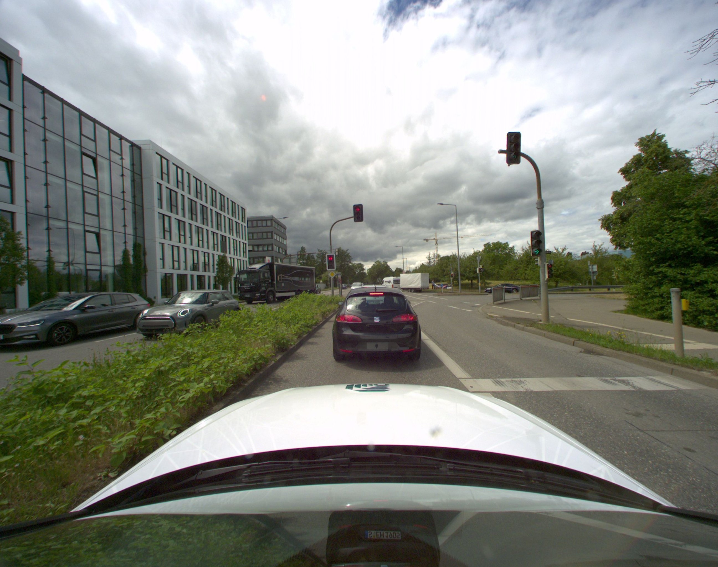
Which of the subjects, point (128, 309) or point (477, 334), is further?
point (128, 309)

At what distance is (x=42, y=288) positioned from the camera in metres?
21.4

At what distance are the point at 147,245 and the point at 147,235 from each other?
1097 millimetres

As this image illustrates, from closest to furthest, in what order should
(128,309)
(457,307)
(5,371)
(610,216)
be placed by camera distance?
(5,371) → (128,309) → (457,307) → (610,216)

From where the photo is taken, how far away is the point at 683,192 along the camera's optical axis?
34.0ft

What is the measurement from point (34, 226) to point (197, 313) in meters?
23.1

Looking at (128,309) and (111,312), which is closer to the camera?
(111,312)

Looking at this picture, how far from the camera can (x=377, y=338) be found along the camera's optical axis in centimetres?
476

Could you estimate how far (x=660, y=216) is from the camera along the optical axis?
9839 mm

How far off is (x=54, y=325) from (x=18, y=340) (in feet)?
2.78

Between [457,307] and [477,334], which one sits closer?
[477,334]

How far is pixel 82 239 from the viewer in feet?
89.1

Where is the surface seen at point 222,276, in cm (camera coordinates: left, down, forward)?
(1819, -61, 3446)

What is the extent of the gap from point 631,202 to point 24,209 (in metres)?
36.7

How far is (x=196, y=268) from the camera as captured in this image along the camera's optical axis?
38553mm

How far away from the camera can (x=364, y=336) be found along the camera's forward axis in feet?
15.8

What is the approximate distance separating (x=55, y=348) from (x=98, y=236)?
84.3 ft

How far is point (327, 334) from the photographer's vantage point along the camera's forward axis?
26.8 feet

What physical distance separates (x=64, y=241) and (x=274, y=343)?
3521cm

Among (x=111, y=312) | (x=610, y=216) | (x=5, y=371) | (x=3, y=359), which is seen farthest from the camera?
(x=610, y=216)

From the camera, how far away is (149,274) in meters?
30.6

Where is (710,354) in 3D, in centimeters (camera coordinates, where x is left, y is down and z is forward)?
(-717, 148, 556)

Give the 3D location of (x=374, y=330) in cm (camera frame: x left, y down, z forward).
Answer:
(-19, 86, 485)
